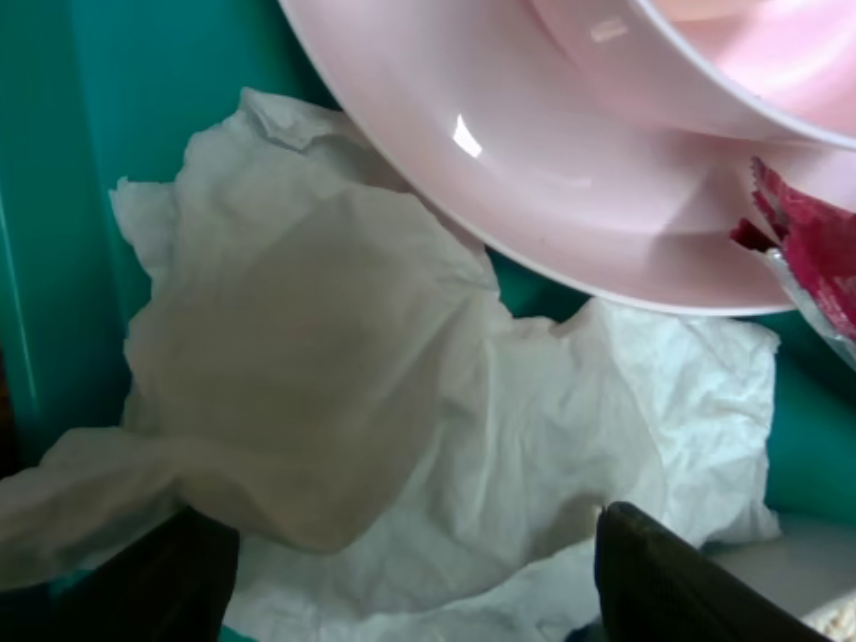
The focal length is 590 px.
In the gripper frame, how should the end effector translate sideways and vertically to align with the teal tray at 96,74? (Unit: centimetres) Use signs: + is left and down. 6.2, -6.5
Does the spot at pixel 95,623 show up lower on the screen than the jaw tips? Yep
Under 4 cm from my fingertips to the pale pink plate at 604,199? Nope
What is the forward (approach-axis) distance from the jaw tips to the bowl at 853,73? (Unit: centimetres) 6.6
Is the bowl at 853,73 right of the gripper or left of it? right
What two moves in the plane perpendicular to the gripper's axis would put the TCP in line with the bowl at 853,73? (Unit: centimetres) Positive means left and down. -9.5, -6.5
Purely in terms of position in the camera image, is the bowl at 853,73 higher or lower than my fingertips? Higher
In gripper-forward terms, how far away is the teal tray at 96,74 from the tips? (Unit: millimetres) 52
